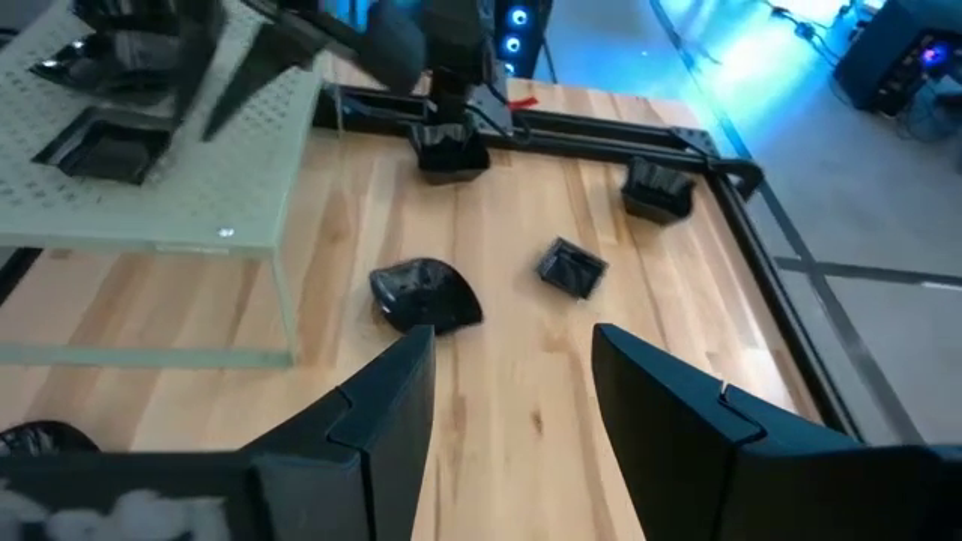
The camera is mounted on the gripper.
Operator: L/R offset to the square mini plate seen at (568, 268) from the tips (millimeters)? A rough figure will do. Positive means left.
Robot: -83
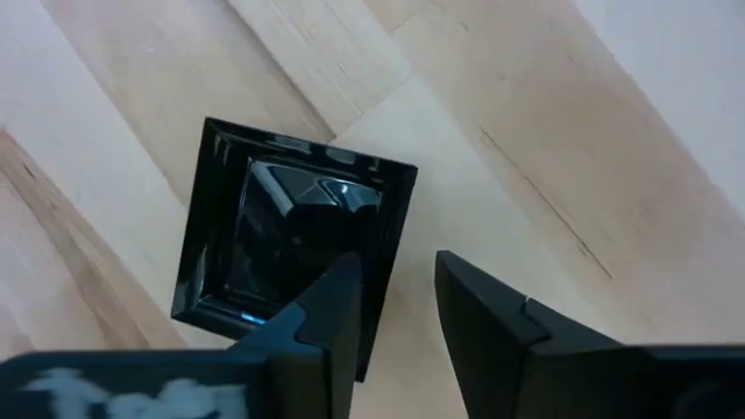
Operator: L/R offset to the square black mini plate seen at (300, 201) from the tips (millimeters)? A rough figure will do. Count left as positive.
Robot: +31
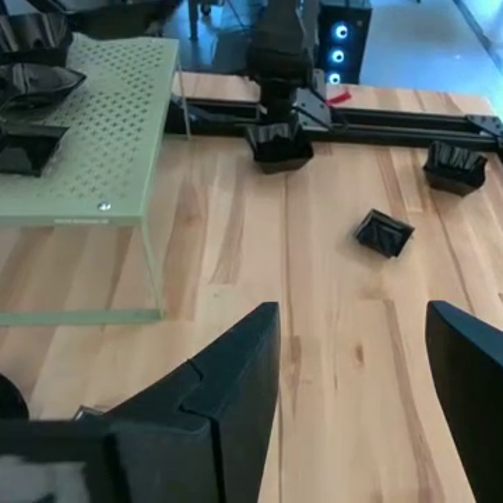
Operator: L/R offset to the square mini plate seen at (13, 148) from the tips (millimeters)? A rough figure will do. Count left as positive.
Robot: +268
